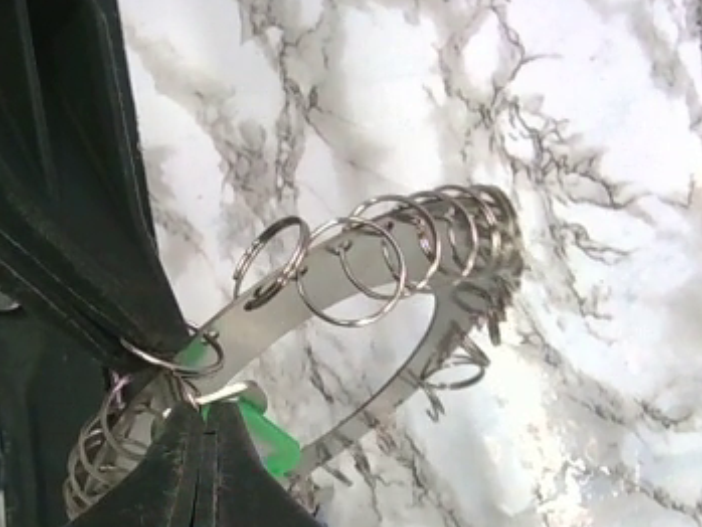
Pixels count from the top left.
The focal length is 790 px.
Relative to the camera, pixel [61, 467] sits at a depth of 37.2 centimetres.
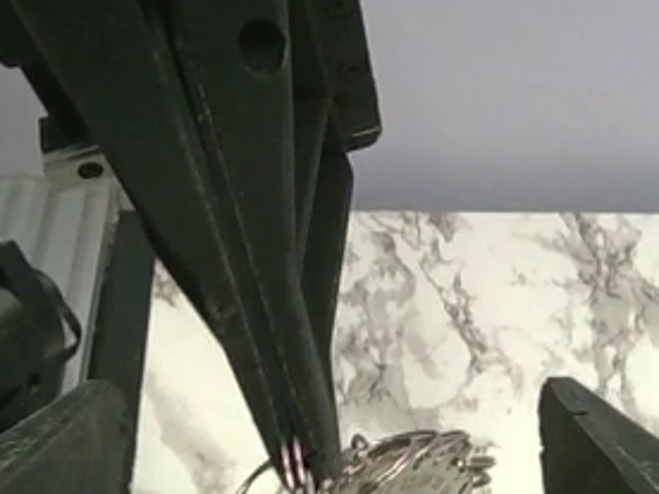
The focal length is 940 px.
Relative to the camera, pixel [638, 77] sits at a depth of 76.0 centimetres.
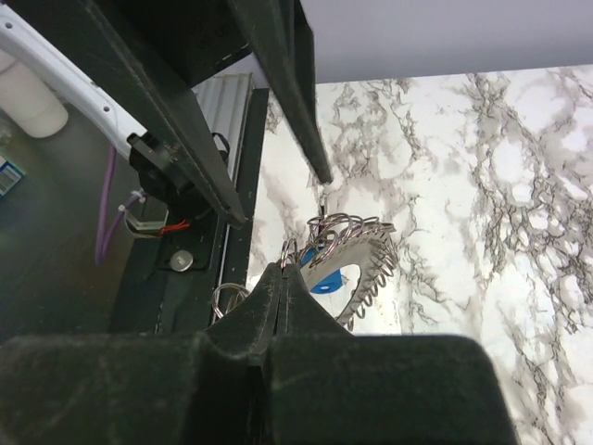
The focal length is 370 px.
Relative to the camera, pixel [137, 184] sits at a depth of 54.9 centimetres.
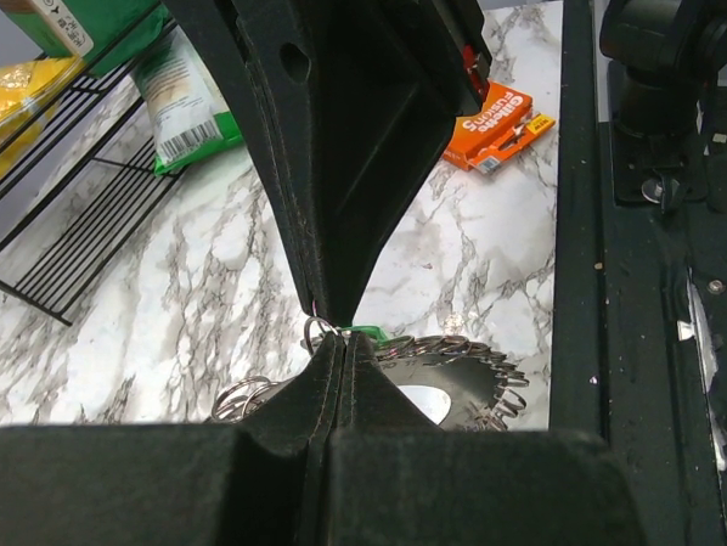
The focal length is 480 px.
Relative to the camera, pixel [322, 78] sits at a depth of 12.4 centimetres.
